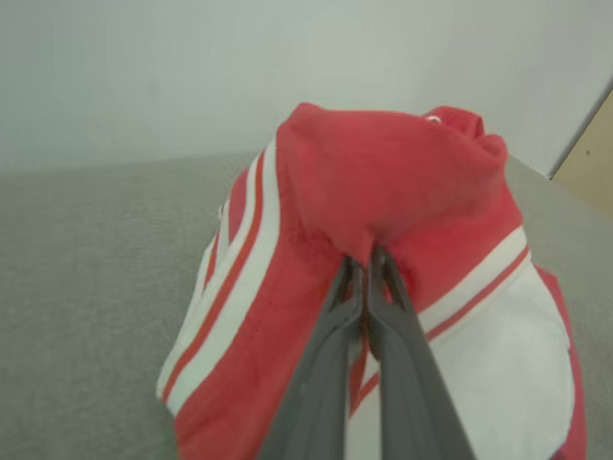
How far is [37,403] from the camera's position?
5.42 inches

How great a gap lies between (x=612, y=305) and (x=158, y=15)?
0.53 meters

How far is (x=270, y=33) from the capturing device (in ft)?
1.44

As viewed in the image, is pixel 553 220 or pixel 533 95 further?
pixel 533 95

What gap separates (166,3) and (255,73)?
118 millimetres

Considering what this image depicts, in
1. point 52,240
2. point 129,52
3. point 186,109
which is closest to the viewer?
point 52,240

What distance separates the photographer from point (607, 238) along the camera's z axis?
396 millimetres

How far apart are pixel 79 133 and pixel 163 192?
8.44 inches

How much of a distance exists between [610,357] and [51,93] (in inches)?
21.87

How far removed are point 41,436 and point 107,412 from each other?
21mm

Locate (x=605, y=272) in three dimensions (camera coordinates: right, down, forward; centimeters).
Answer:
(32.0, 4.4, 32.4)

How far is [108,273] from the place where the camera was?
194 millimetres

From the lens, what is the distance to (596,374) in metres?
0.21

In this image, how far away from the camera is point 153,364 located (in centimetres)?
15.8

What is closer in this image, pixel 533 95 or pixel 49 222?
pixel 49 222

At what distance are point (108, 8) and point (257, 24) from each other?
0.15 m

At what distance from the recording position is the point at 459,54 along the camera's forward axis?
59.7 centimetres

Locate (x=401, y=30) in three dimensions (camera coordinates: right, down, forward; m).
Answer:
(0.142, -0.299, 0.515)

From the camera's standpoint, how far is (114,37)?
37.4cm

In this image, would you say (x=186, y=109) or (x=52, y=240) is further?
(x=186, y=109)

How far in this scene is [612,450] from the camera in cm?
17.0

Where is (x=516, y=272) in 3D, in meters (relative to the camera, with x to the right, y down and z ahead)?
(0.091, 0.018, 0.139)

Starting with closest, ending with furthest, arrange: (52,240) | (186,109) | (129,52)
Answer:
1. (52,240)
2. (129,52)
3. (186,109)
